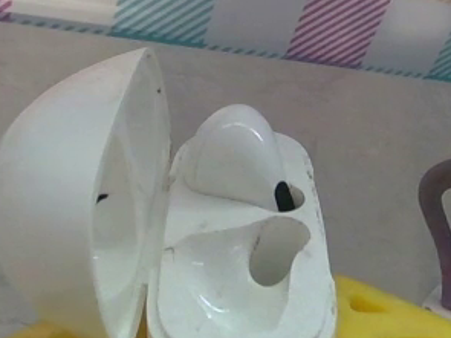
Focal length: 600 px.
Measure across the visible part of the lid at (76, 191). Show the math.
True size ≈ 2.9 cm
Endpoints: (67, 329), (84, 71)
Size in pixels = √((84 - 67)² + (329 - 71)²) = 259 px
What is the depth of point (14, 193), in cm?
5.8
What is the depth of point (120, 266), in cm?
6.4
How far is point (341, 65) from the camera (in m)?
0.634
